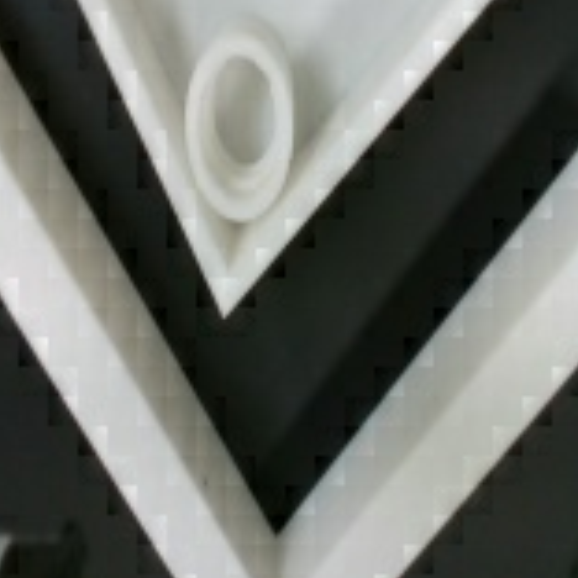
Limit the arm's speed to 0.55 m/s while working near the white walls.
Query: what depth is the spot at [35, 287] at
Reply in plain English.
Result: I'd say 18.7 cm.
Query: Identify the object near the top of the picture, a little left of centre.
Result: It is a white ring with an open middle.
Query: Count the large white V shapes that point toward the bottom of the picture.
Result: Two
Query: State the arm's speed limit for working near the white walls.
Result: 0.55 m/s
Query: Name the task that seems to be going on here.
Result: Picking or placing a white ring
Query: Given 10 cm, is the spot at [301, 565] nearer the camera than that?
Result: No
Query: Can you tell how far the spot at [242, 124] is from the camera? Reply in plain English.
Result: The spot at [242, 124] sits about 20.1 cm away.
